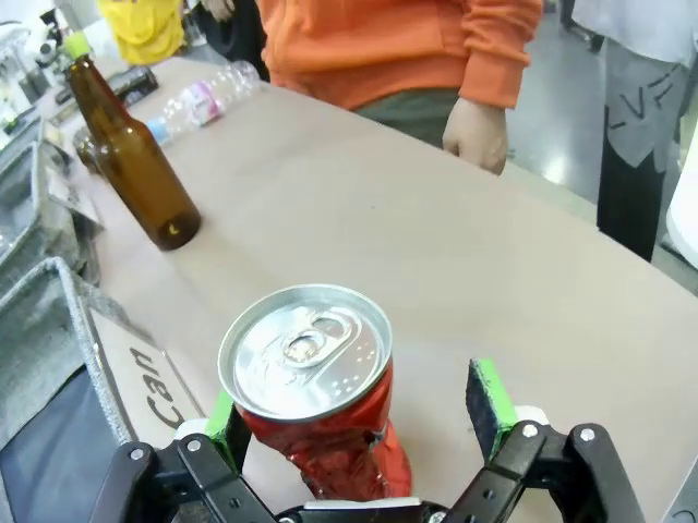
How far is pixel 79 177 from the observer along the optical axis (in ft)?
1.73

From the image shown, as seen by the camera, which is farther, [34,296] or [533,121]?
[533,121]

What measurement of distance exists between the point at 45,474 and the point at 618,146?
1.32 m

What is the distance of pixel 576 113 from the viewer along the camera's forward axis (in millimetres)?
1773

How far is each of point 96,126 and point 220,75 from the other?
0.29 meters

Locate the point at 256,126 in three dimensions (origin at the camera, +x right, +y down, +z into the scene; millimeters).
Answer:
(-116, -177, 460)

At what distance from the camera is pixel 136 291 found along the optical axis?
0.32m

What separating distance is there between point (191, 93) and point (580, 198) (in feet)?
4.88

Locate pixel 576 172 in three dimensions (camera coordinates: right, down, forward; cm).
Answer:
(99.2, -42.5, 150.3)

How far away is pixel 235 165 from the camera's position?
0.41m

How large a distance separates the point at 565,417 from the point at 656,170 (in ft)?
3.44

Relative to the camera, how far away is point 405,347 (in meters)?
0.24

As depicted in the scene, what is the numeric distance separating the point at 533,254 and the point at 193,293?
0.868 ft

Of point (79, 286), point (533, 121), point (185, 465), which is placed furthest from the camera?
point (533, 121)

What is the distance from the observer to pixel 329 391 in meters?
0.10

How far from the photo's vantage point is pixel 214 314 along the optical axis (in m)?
0.29

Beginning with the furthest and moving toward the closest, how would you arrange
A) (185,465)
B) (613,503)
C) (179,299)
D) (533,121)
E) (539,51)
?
(539,51) > (533,121) > (179,299) > (185,465) > (613,503)

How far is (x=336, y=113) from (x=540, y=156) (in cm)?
150.4

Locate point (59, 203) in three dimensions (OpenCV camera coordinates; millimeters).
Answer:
(-312, -71, 339)

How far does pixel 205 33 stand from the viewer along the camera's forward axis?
1.05 m

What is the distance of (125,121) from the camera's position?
262 mm

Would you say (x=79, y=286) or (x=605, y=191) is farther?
(x=605, y=191)

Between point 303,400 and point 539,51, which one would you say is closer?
point 303,400
